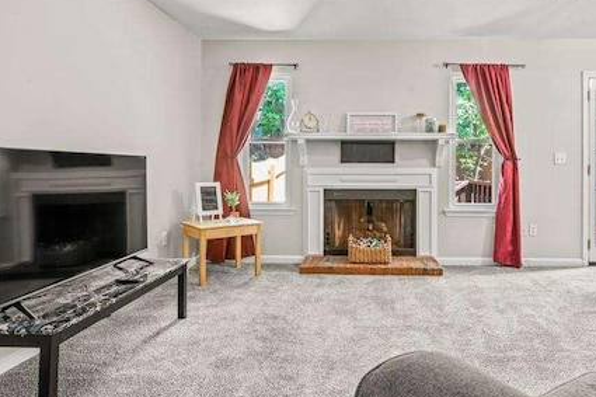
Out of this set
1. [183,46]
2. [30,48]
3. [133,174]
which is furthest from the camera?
[183,46]

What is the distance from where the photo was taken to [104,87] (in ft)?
10.8

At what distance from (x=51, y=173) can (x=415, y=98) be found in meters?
3.52

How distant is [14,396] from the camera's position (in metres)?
2.19

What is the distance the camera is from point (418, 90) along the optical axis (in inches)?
182

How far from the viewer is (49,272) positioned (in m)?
2.31

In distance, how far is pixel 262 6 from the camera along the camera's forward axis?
3780 mm

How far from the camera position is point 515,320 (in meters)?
2.83

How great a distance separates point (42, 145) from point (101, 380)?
4.50ft

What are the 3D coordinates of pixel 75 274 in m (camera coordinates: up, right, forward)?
(-0.39, -1.15, 2.50)

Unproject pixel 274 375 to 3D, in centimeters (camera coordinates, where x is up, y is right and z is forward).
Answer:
(-88, -10, 223)

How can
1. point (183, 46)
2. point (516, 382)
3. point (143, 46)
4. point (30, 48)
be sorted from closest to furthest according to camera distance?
point (516, 382), point (30, 48), point (143, 46), point (183, 46)

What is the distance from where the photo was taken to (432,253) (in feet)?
15.2

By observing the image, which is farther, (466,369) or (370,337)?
(370,337)

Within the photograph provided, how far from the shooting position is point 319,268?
4.35 m

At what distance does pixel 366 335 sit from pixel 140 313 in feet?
5.32

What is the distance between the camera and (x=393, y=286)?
12.5 feet

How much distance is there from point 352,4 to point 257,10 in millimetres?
847

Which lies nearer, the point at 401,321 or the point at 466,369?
the point at 466,369

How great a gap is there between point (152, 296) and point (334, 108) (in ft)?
8.47

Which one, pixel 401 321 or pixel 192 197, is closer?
pixel 401 321

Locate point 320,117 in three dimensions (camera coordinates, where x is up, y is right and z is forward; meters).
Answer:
(0.90, 0.27, 4.80)

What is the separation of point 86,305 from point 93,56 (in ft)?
5.84
